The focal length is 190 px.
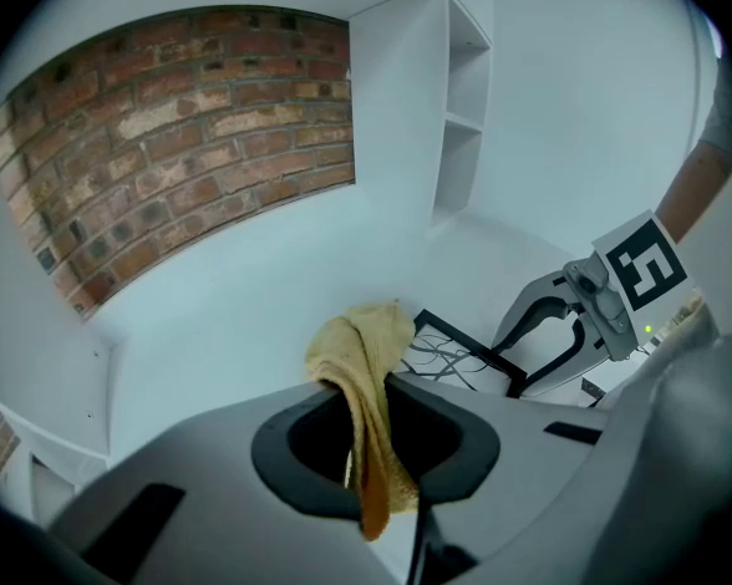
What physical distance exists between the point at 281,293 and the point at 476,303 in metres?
0.301

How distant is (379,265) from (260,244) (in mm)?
257

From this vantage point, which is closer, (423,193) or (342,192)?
(423,193)

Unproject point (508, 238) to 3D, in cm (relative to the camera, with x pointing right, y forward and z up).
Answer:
(36.7, 40.3, 13.6)

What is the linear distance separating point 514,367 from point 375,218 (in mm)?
444

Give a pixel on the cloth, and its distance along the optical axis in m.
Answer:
[359, 354], 0.101 m

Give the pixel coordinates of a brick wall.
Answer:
[179,130]

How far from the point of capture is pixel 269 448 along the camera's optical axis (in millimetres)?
43

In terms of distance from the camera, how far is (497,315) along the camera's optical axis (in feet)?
0.788

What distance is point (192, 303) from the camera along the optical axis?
0.275 meters

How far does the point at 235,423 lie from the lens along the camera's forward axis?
0.166ft

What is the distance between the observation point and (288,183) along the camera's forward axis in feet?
1.341

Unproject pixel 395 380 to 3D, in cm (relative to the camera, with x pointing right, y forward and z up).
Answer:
(1.5, 9.4, -4.7)

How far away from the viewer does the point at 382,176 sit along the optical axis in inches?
15.40

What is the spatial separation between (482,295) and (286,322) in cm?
29.5

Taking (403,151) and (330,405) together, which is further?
(403,151)

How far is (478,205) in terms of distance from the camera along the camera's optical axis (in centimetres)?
49.9

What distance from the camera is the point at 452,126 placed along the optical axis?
12.00 inches
